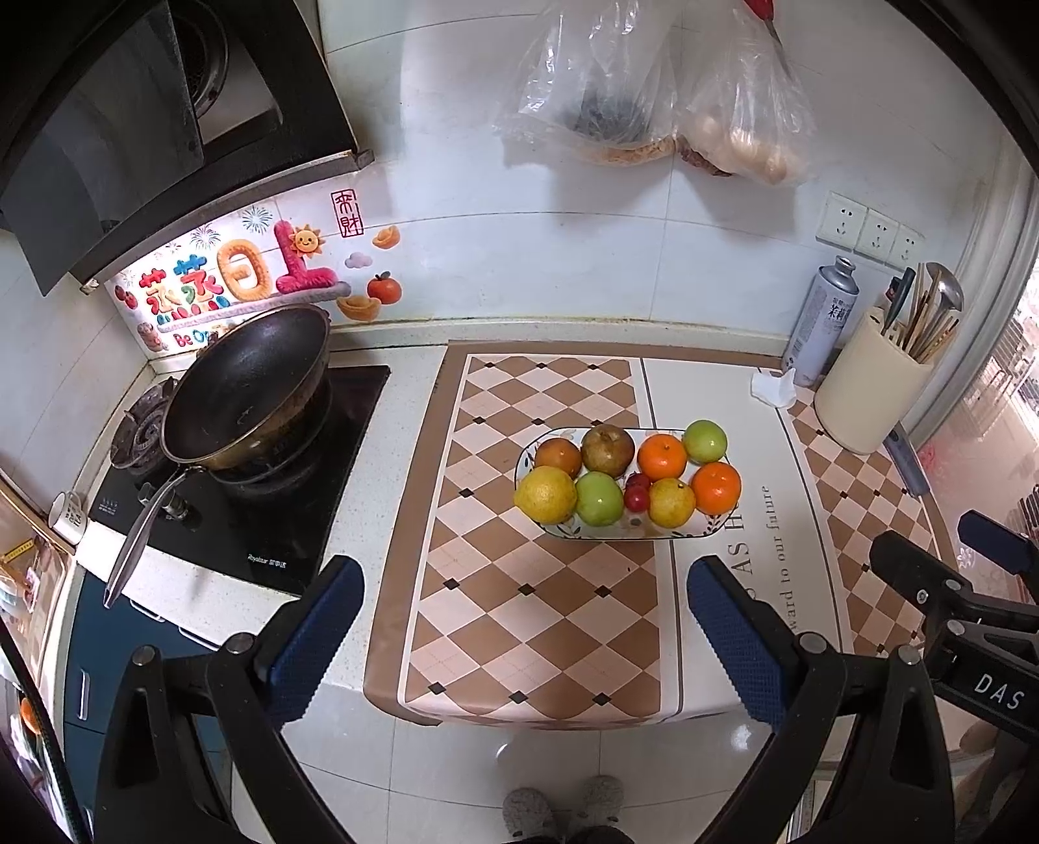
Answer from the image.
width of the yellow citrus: 6cm
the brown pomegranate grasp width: 6cm
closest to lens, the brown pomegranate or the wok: the brown pomegranate
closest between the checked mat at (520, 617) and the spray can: the checked mat
